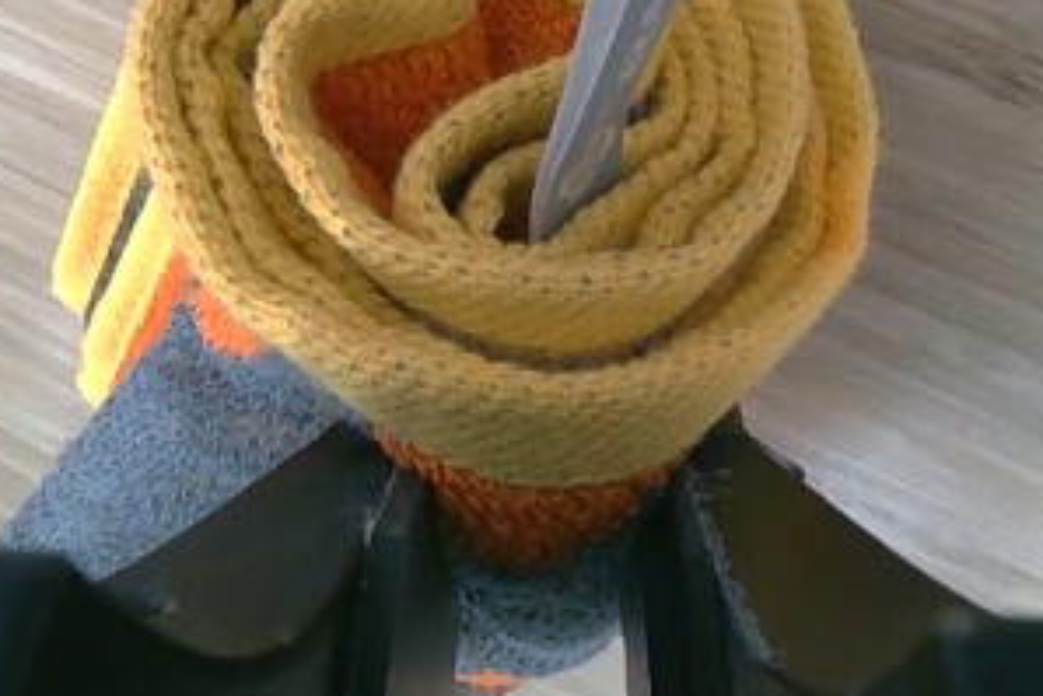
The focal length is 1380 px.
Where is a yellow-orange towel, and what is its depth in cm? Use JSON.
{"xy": [341, 75], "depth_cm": 11.5}
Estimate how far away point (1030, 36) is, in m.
0.13
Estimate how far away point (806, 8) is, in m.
0.12
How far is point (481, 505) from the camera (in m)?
0.11
